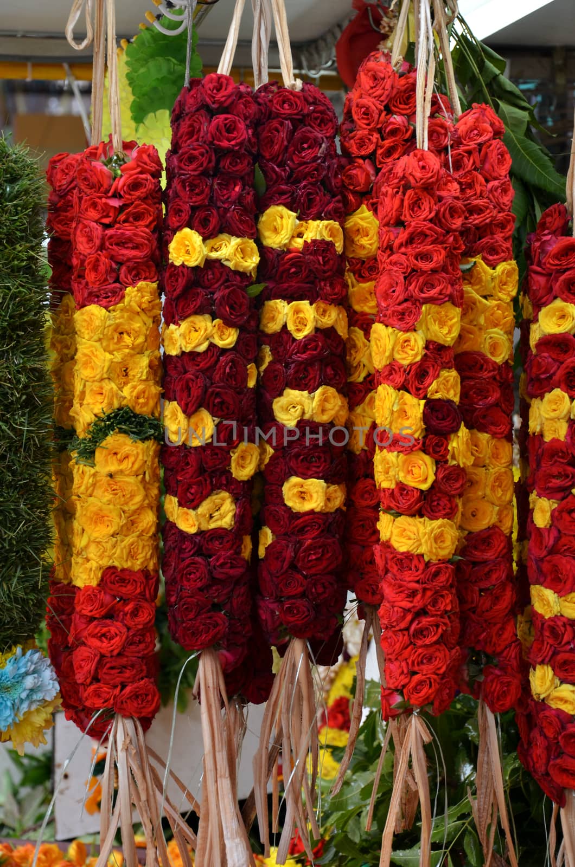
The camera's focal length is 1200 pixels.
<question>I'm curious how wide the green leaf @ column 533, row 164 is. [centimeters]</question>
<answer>Around 3.7cm</answer>
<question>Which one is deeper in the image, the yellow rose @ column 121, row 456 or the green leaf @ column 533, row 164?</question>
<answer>The green leaf</answer>
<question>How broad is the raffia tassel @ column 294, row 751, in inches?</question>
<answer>Around 2.2in</answer>
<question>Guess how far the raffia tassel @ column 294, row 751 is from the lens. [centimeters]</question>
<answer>Around 110.9cm</answer>
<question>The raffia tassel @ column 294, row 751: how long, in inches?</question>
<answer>Around 8.2in</answer>
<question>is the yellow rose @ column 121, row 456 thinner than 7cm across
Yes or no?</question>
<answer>Yes</answer>
